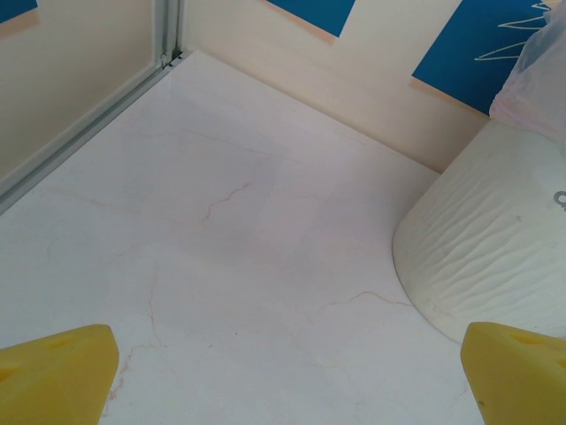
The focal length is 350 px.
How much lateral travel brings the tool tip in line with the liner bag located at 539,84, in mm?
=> Best guess: 204 mm to the right.
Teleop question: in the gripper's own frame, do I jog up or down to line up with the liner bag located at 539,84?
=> It's up in the gripper's frame.
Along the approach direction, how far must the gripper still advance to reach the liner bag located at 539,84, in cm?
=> 22.8 cm.
